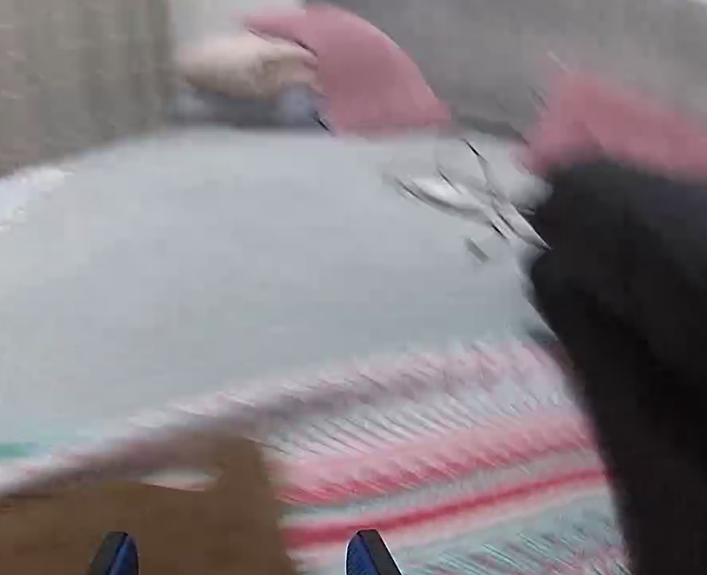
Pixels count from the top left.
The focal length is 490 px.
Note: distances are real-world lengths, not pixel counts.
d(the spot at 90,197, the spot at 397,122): 944 mm
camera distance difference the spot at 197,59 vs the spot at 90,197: 500 mm
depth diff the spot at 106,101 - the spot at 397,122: 662 mm
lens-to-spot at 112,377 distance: 312 mm
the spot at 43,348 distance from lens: 341 mm
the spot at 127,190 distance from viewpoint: 743 mm
